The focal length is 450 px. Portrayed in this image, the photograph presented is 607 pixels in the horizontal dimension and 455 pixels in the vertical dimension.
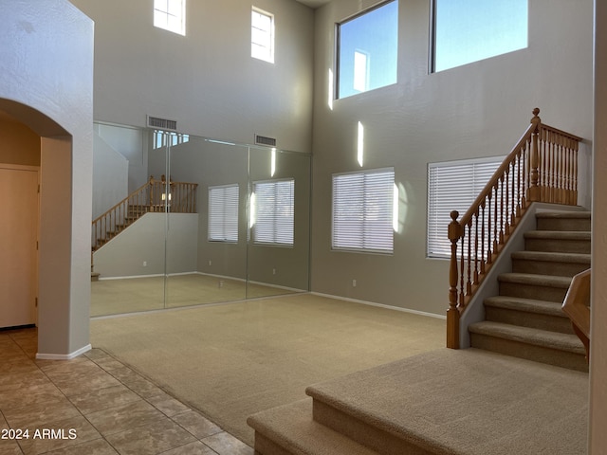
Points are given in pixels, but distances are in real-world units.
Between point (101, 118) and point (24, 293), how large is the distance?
2492mm

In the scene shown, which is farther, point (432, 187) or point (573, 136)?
point (432, 187)

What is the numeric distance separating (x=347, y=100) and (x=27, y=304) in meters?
5.85

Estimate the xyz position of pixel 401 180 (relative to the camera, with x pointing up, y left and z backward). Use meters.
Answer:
(0.74, -1.55, -7.11)

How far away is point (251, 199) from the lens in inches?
310

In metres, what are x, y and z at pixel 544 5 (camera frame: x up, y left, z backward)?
(2.80, -3.03, -5.66)

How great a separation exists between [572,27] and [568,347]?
4172 mm

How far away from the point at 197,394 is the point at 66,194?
2.37m

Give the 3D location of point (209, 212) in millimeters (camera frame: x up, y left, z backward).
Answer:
(238, 1529, -7293)

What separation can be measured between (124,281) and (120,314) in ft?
1.57

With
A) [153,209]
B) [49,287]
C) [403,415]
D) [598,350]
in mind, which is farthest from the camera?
[153,209]

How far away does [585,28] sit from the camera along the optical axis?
17.5 feet

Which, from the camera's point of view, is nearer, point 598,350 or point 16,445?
point 598,350

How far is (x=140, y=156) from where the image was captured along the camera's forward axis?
6.55 m

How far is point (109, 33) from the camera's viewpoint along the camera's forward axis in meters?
6.27

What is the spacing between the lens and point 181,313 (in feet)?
22.0

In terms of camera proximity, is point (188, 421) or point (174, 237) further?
point (174, 237)

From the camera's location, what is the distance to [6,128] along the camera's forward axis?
5.42 meters

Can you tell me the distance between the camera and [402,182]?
709 cm

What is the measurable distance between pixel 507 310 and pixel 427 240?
288 cm

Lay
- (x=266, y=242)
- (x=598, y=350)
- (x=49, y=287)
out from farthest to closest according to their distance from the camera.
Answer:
(x=266, y=242), (x=49, y=287), (x=598, y=350)

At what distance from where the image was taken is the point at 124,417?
310 centimetres

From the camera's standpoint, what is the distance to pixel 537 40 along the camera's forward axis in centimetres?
573
